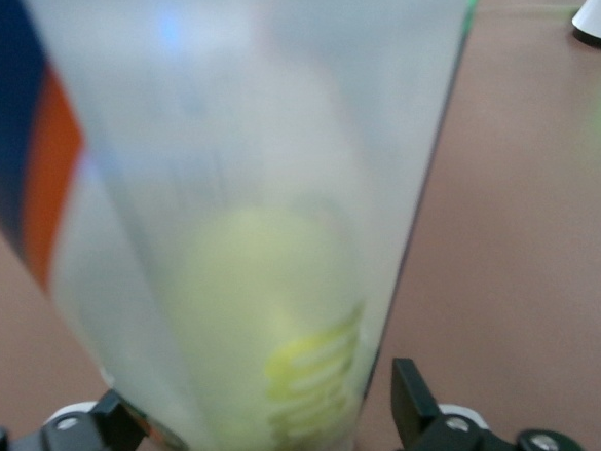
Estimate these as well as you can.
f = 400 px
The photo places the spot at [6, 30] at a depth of 6.4 centimetres.
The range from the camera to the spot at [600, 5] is 56.3 centimetres.
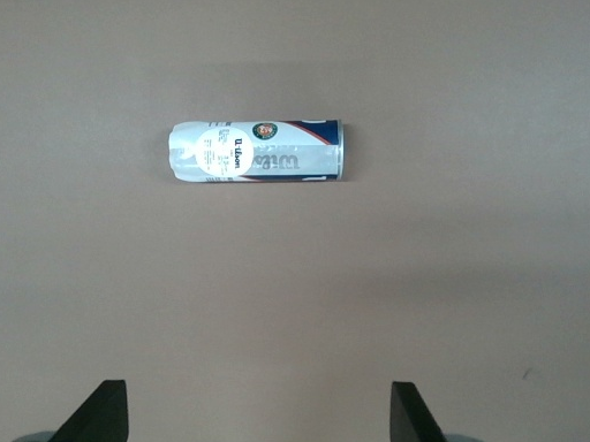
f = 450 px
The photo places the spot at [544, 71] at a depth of 59.4 centimetres.
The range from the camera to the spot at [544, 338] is 63.5 centimetres.
